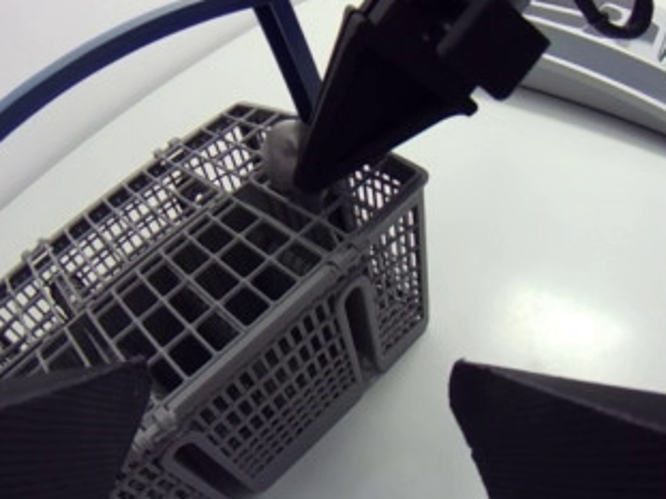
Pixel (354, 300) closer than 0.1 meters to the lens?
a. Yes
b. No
b. No
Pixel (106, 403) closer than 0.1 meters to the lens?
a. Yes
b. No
a. Yes
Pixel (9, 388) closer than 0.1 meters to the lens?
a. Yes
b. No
a. Yes
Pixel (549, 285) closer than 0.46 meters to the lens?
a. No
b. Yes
b. Yes
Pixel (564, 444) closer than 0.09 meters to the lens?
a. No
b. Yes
b. Yes
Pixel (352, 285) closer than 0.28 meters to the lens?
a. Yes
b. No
a. Yes
